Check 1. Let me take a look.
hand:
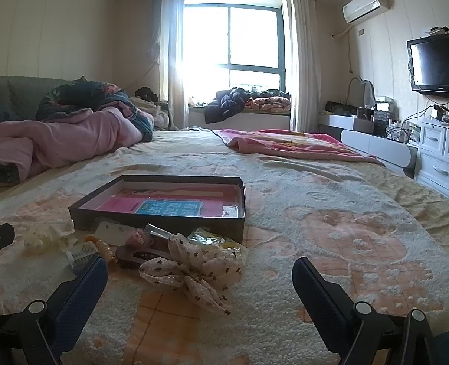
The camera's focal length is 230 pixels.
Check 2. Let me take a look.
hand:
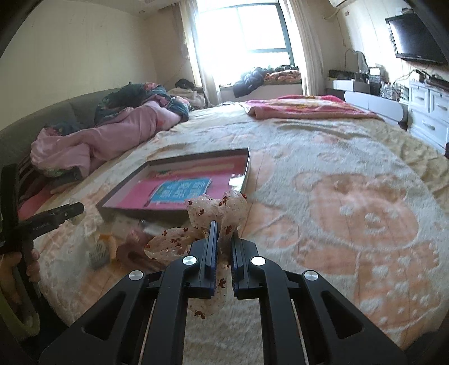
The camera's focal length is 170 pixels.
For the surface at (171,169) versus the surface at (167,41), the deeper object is the surface at (167,41).
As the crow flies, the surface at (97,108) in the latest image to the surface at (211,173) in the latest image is 48.0 in.
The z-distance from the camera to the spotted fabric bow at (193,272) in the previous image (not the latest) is 8.8 in.
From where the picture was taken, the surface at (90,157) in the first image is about 35.1 in away.
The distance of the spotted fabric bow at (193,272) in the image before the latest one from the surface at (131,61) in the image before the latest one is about 128.1 in.
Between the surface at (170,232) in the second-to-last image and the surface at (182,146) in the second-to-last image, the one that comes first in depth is the surface at (170,232) in the second-to-last image.
